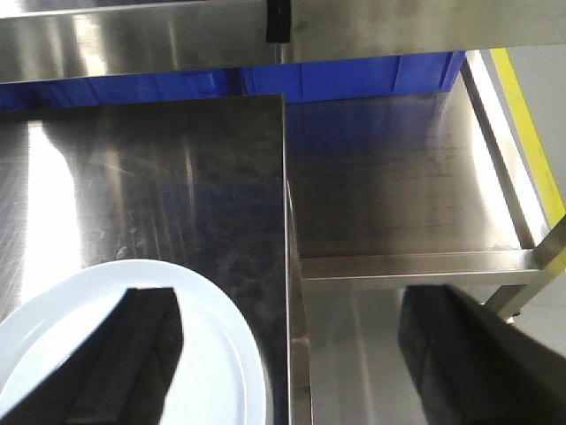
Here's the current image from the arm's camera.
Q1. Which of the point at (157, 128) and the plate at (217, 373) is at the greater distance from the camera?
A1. the point at (157, 128)

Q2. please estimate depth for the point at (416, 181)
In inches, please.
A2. 34.0 in

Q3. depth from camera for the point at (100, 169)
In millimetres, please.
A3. 379 mm

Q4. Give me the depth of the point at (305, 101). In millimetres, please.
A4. 1023 mm

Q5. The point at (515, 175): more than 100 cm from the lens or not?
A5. no

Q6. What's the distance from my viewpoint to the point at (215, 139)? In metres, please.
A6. 0.387 m

